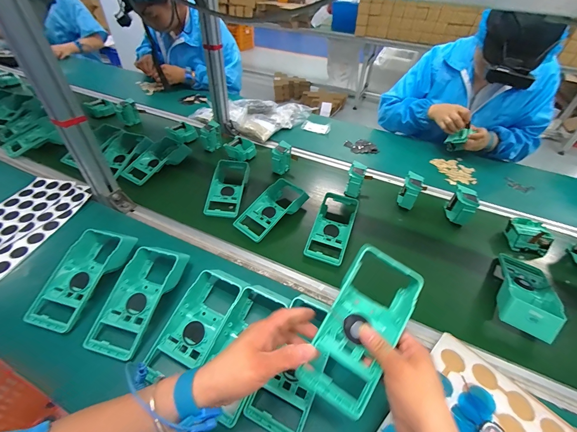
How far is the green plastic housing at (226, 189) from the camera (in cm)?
68.8
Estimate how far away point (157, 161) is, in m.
0.75
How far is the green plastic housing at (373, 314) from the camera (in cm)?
32.6
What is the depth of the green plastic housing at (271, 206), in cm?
63.6
